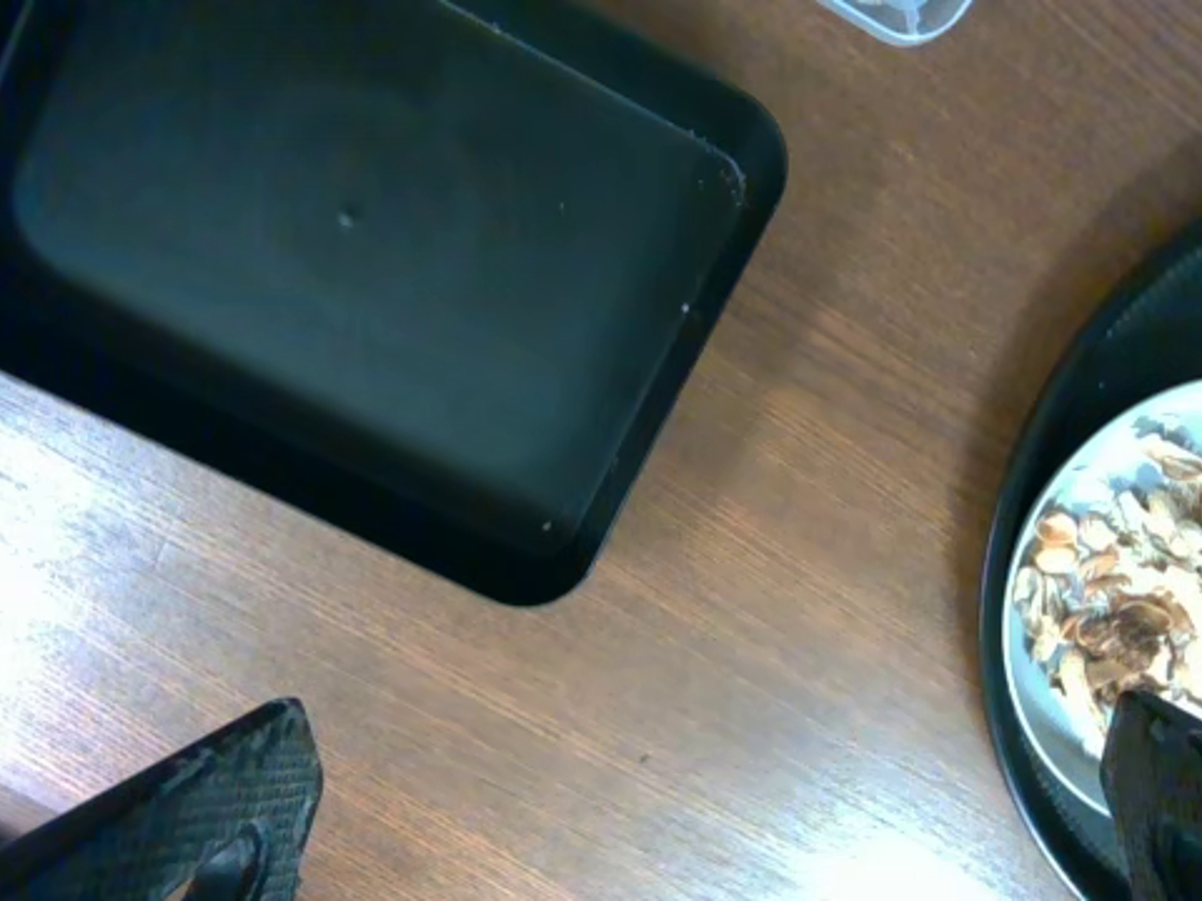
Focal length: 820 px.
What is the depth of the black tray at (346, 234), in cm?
27.9
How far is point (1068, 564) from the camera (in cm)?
31.8
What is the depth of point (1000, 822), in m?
0.34
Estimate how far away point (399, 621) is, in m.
0.31
